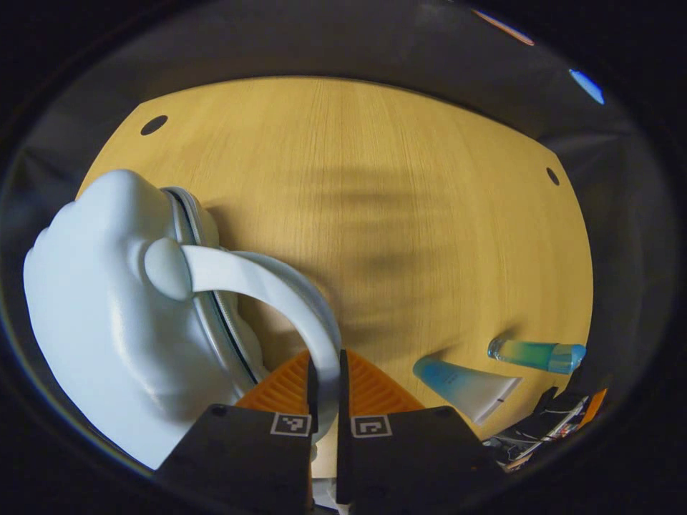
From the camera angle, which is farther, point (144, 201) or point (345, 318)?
point (345, 318)

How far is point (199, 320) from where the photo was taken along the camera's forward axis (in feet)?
0.33

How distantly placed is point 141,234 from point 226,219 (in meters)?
0.14

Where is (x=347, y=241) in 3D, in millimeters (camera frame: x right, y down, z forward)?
(4, -18, 226)

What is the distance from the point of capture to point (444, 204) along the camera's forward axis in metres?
0.25

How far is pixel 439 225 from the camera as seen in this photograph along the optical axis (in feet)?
0.81

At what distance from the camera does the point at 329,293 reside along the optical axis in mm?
214

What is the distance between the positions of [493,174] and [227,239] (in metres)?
0.38

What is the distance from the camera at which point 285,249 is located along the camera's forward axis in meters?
0.21

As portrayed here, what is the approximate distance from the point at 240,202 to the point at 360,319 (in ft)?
0.60

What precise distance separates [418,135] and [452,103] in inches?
7.12

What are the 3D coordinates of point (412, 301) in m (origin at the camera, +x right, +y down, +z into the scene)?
(0.072, 0.051, 0.226)

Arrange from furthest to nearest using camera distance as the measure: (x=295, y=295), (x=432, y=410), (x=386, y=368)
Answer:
(x=386, y=368), (x=295, y=295), (x=432, y=410)

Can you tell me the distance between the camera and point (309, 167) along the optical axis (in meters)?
0.23

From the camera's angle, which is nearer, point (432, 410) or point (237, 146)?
point (432, 410)

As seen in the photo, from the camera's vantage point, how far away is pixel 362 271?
0.22m

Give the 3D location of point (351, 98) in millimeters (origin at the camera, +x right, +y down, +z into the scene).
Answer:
(16, -271, 265)

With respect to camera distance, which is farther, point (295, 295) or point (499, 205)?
point (499, 205)

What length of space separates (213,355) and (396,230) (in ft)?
0.68

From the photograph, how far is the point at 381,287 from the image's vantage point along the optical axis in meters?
0.22

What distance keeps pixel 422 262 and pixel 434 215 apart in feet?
0.22

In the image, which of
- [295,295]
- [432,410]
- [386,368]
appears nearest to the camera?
[432,410]

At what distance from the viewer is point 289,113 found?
0.24 metres
